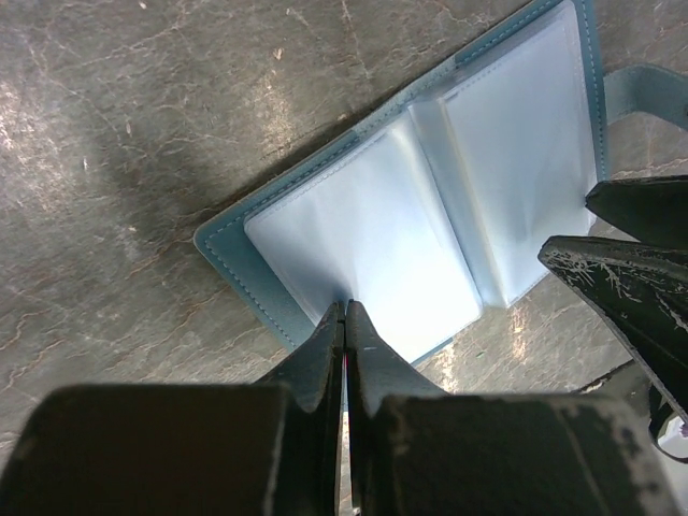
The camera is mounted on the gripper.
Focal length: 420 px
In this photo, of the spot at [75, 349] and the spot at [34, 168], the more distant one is the spot at [75, 349].
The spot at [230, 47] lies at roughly 110 millimeters from the camera.
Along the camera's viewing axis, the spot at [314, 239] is 134 millimeters out.
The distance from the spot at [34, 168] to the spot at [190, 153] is 37 millimeters.
